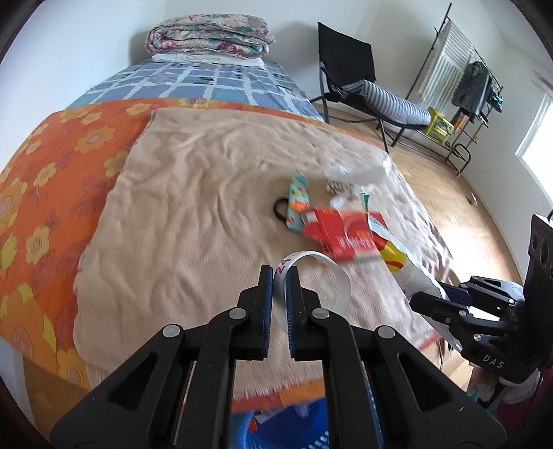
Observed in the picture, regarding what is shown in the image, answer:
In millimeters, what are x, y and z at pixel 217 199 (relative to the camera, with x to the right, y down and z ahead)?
(-80, -25, 273)

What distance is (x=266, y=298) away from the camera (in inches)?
3.45

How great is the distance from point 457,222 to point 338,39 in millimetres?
1652

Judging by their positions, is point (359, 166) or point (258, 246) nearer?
point (258, 246)

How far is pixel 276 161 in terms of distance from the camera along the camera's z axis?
36.4cm

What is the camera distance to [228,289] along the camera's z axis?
0.206 meters

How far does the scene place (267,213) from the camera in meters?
0.284

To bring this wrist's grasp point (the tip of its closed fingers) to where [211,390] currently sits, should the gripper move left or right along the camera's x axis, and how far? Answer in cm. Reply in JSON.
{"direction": "left", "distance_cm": 1.7}

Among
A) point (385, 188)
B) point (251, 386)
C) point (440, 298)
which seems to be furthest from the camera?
point (385, 188)

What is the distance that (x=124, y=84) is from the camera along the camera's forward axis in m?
0.551

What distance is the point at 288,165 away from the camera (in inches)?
14.43

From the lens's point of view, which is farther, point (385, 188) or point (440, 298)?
point (385, 188)

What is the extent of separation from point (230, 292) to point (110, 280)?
0.134 meters

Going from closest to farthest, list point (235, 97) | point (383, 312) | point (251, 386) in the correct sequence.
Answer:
point (251, 386), point (383, 312), point (235, 97)

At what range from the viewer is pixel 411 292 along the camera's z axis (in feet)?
0.461

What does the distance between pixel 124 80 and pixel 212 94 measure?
1.592 feet

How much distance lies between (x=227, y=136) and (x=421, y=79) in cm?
192.1

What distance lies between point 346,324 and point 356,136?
688mm

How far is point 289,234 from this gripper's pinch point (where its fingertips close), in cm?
14.4

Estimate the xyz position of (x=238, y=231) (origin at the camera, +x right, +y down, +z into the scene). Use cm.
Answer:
(-4.7, 1.6, 25.3)

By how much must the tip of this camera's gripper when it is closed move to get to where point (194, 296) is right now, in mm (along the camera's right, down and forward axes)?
(-82, 43, 59)

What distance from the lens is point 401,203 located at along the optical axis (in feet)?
1.374

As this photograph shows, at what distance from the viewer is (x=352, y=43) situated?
3.840 feet

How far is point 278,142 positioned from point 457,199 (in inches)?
80.15

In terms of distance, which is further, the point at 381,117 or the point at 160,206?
the point at 381,117

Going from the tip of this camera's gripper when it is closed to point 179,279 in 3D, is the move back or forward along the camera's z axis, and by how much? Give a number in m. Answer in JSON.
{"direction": "forward", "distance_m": 0.064}

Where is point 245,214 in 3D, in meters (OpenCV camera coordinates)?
(-0.042, -0.005, 0.272)
